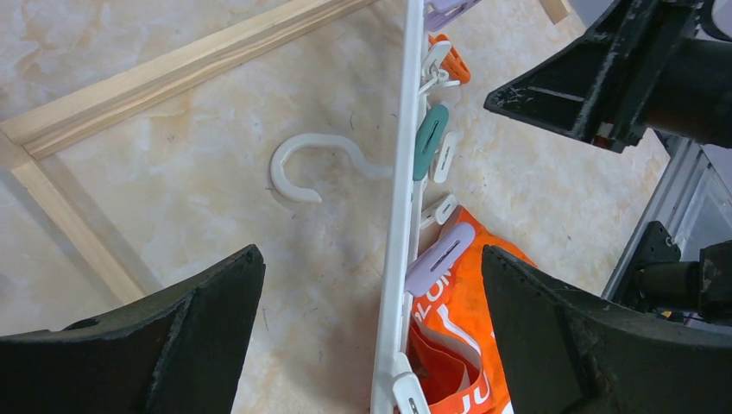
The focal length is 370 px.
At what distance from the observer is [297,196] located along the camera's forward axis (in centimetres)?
31.9

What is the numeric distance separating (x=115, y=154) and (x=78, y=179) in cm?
2.8

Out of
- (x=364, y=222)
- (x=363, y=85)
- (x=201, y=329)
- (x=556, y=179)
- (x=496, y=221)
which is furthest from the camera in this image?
(x=556, y=179)

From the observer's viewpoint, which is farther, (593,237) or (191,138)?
(593,237)

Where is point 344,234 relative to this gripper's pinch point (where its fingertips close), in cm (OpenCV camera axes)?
(-2.4, 0.5, 18.3)

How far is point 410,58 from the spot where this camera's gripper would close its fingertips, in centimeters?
15.8

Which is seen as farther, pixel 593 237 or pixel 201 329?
pixel 593 237

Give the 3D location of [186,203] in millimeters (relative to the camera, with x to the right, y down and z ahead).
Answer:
(-141, -2, 282)

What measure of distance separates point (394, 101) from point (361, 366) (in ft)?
0.834

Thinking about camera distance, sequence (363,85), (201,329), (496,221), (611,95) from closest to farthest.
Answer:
(201,329)
(611,95)
(363,85)
(496,221)

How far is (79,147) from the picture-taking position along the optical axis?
0.258m

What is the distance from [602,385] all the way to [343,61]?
0.347 metres

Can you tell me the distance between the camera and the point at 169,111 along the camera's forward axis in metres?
0.287

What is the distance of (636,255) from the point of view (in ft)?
1.641

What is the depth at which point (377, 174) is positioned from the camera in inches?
14.07

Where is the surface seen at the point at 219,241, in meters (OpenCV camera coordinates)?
(-0.118, 0.026, 0.288)

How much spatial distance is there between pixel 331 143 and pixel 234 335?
24.5cm

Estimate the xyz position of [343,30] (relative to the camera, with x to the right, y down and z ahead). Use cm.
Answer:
(-2.8, -17.5, 36.7)

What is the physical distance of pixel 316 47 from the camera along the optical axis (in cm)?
35.1

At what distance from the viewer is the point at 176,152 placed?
11.21 inches

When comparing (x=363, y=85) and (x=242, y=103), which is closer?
(x=242, y=103)

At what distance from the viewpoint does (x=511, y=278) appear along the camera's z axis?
0.118m

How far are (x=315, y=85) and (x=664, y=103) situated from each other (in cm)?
26.4

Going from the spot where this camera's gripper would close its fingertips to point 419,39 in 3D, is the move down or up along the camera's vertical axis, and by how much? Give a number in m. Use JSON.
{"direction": "up", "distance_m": 0.134}

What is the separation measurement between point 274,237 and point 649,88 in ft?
0.907

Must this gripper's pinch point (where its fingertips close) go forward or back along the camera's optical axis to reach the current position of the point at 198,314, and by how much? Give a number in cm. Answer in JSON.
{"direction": "back", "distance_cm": 5.5}

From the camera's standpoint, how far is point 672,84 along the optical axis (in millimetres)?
218
